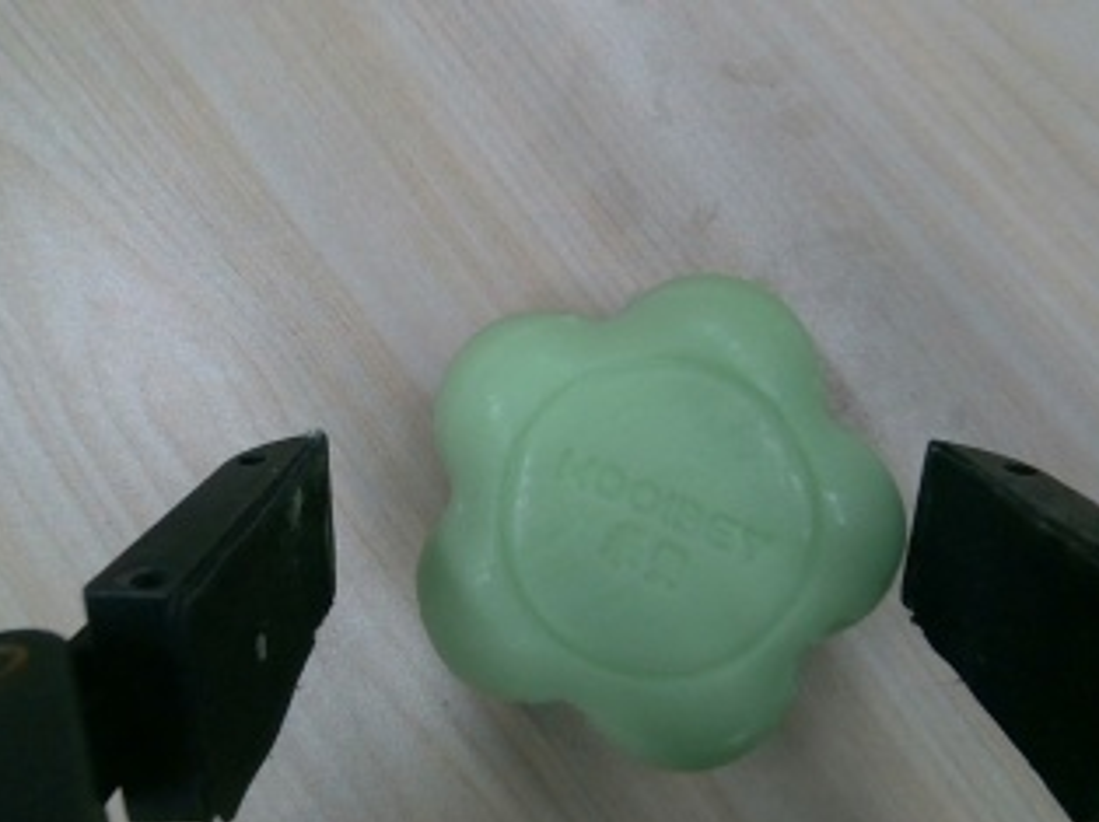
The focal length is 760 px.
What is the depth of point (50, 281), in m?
0.132
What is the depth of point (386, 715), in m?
0.128
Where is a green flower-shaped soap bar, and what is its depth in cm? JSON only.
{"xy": [663, 515], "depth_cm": 9.3}
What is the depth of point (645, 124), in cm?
13.3
